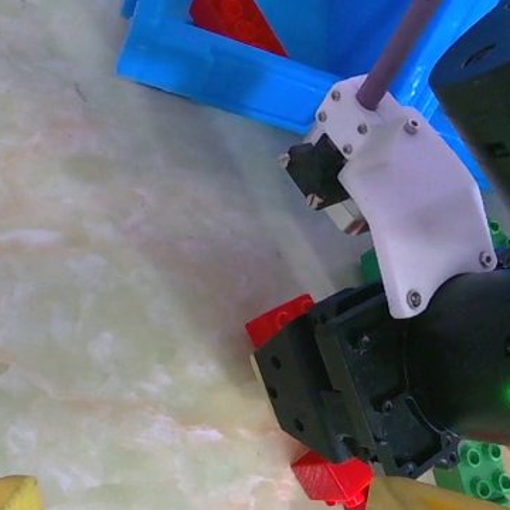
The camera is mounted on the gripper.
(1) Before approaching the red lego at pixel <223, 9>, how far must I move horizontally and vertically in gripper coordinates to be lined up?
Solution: 1 cm to the right, 6 cm up.
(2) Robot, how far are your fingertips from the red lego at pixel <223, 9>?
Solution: About 30 cm.
